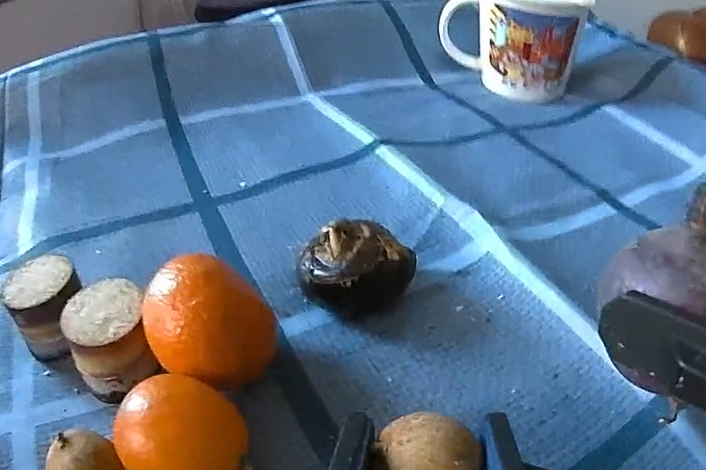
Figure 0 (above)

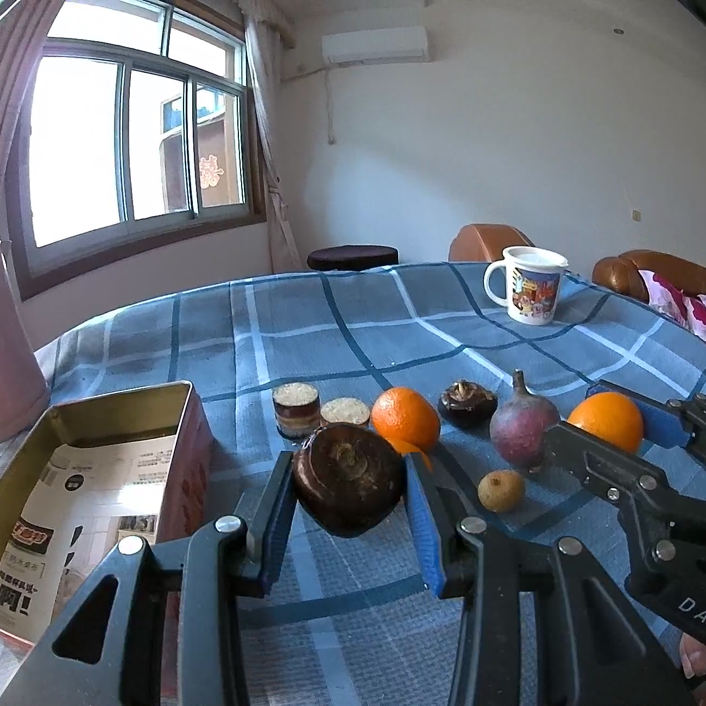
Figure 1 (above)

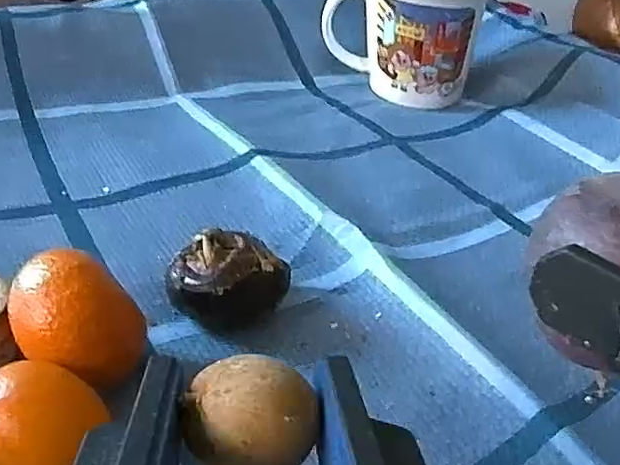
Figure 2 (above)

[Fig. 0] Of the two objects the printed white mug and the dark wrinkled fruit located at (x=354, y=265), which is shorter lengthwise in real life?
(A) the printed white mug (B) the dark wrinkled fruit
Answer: (B)
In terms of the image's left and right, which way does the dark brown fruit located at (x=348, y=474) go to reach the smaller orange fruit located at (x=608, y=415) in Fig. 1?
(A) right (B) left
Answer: (A)
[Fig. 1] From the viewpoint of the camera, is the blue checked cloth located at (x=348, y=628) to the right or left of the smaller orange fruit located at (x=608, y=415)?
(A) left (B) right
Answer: (A)
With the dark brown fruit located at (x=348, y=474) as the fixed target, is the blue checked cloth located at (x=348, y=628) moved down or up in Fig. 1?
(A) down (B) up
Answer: (B)
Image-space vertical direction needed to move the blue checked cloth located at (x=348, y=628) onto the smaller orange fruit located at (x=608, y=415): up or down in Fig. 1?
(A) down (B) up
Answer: (B)
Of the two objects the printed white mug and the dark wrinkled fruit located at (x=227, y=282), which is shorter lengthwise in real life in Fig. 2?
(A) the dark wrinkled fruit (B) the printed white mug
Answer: (A)
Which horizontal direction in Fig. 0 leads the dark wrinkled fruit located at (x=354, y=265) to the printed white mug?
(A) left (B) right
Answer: (B)
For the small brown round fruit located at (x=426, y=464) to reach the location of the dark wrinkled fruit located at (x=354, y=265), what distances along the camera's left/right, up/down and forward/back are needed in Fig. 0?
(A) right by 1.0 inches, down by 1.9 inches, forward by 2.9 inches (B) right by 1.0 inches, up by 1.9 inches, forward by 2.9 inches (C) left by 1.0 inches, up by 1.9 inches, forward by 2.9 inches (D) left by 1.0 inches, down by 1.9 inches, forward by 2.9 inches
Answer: (C)
